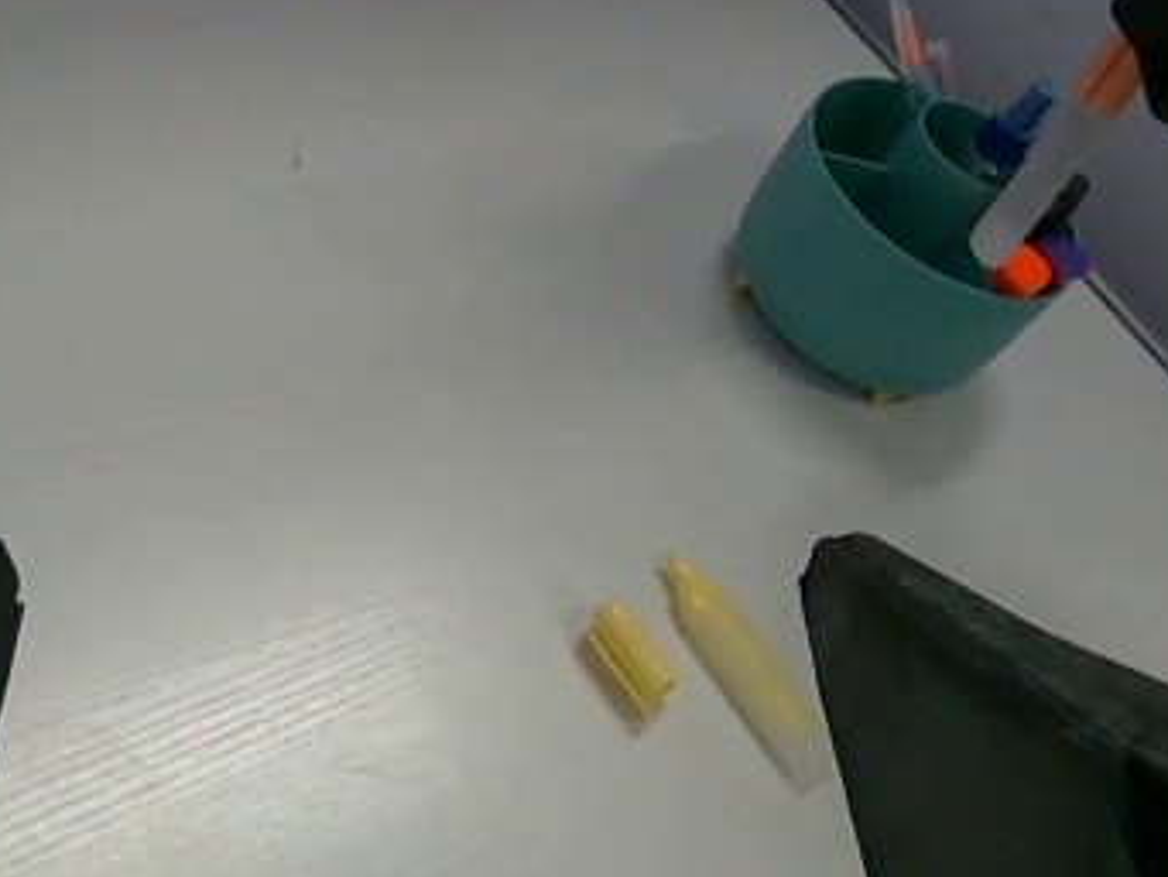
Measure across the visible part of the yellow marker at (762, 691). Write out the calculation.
Real span ≈ 10.3 cm
Edges: (667, 559), (823, 776)
Span in pixels = sqrt((823 - 667)^2 + (776 - 559)^2) = 267 px
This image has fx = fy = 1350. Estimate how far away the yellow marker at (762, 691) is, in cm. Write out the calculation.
Depth = focal length * real span / span in pixels = 1350 * 10.3 / 267 = 52.1 cm
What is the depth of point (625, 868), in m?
0.47
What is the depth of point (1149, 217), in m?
0.83
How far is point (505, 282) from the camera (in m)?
0.63
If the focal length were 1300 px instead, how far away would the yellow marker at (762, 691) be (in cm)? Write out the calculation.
Depth = focal length * real span / span in pixels = 1300 * 10.3 / 267 = 50.1 cm
